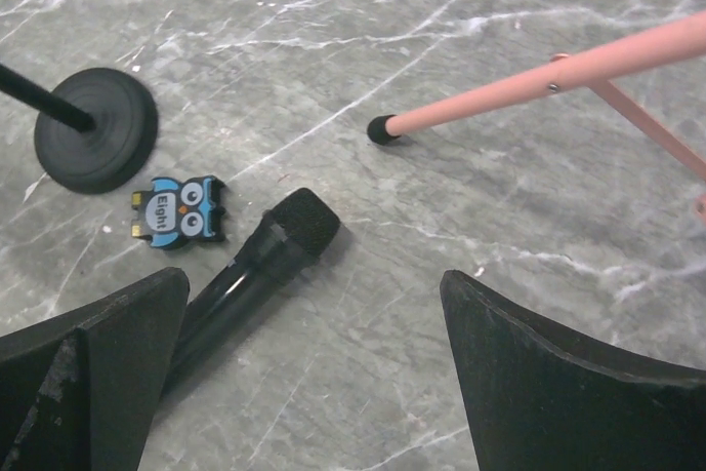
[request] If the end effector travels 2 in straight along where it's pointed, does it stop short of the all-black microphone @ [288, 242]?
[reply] Yep
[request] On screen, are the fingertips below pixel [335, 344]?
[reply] Nope.
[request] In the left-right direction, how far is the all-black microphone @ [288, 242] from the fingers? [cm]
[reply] About 1.9 cm to the left.
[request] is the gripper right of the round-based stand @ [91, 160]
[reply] Yep
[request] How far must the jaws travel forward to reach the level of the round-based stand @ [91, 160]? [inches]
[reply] Estimated 7.4 in.
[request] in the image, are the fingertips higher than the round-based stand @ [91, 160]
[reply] Nope.
